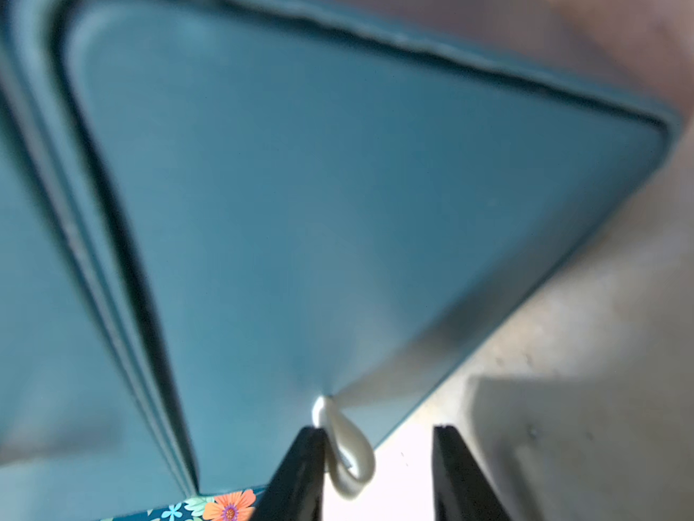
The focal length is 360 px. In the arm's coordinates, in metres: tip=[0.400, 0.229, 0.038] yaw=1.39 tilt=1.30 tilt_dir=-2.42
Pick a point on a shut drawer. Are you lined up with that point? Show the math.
Shut drawer: pixel (343, 179)
Spot straight below the gripper: (374, 445)
Gap right in the image ≈ 0.052 m (measured in the arm's xy plane; from this camera angle, the point appears left of the landing spot)
Gap up in the image ≈ 0.049 m
Image right, in the arm's axes = (cos(yaw), sin(yaw)) = (cos(1.39), sin(1.39)) = (0.180, 0.984)
Image up, in the arm's axes = (-sin(yaw), cos(yaw)) = (-0.984, 0.180)
Move = gap right × image right + gap up × image up = 0.052 × (0.180, 0.984) + 0.049 × (-0.984, 0.180) = (-0.039, 0.060) m
New position = tip + move = (0.400, 0.229) + (-0.039, 0.060) = (0.361, 0.289) m
Distance to move = √((-0.039)² + 0.060²) = 0.072 m
Lined up (within 0.02 m)? 0.072 ≥ 0.02, so no
